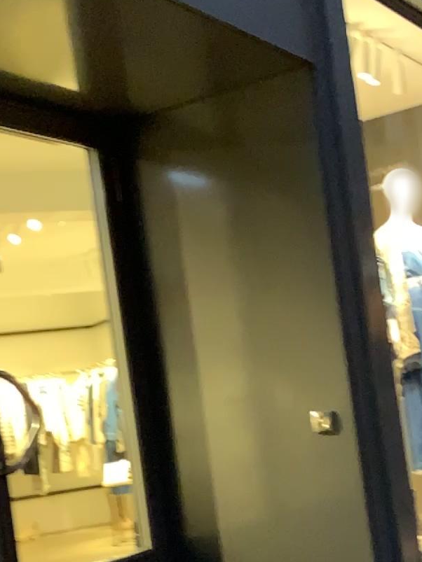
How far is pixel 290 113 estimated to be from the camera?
4.32m

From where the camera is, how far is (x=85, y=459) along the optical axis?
15.3 feet

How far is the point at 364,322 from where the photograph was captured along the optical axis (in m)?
4.19

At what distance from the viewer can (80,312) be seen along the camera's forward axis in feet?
15.5

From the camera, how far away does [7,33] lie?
344 cm

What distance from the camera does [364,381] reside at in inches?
164

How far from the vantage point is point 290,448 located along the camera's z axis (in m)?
4.25

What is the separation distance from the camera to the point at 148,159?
456cm

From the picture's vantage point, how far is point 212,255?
4472 millimetres
